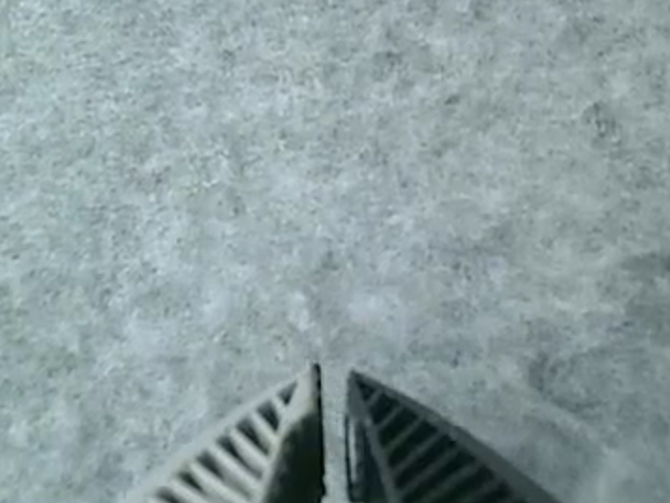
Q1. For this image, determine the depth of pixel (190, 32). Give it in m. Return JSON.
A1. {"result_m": 0.255}

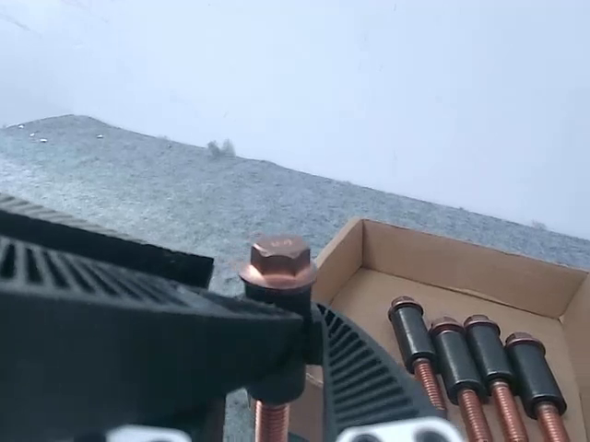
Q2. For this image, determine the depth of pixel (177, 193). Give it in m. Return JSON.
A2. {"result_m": 0.425}

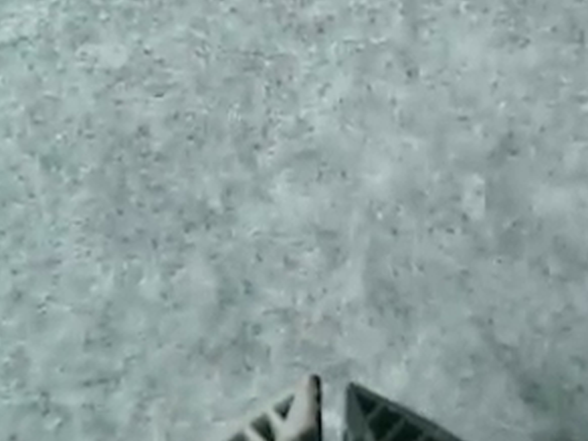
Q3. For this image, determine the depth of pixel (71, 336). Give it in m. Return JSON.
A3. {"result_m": 0.195}

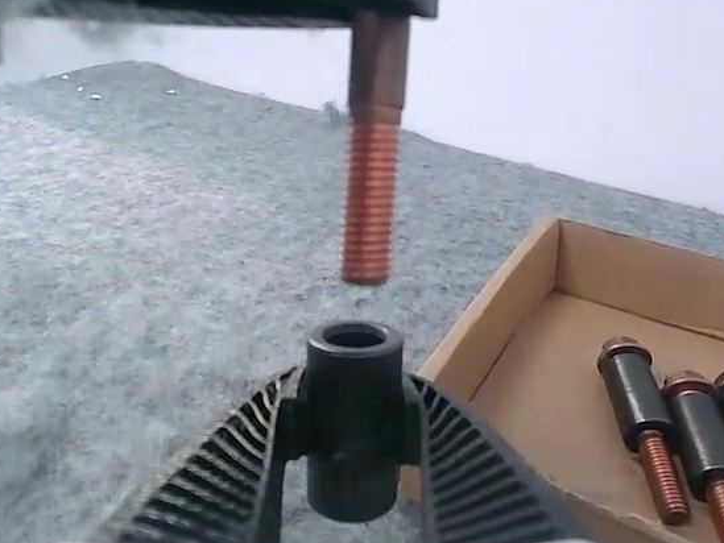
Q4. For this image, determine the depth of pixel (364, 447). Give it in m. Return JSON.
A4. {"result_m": 0.117}

